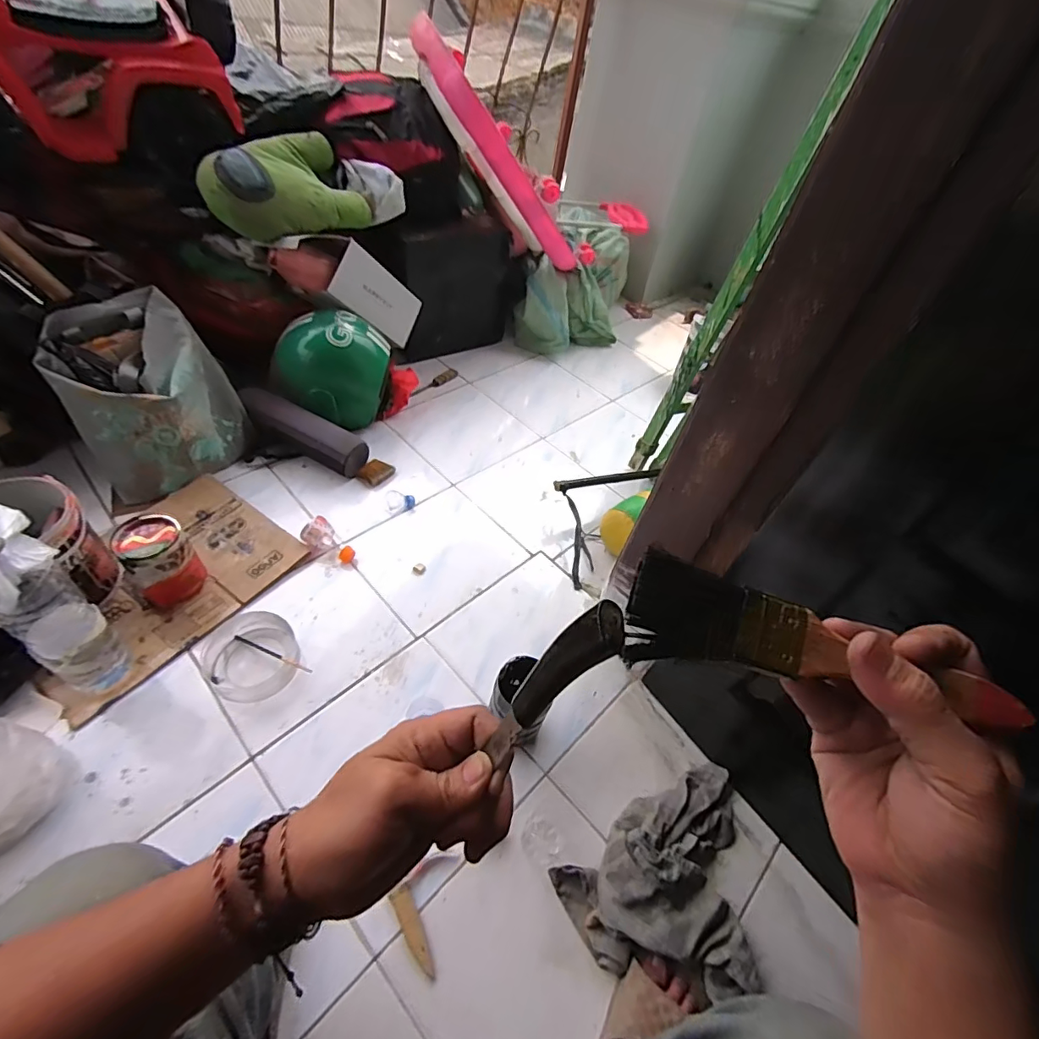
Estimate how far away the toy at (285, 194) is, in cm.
107.6
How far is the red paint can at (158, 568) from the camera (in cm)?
86.4
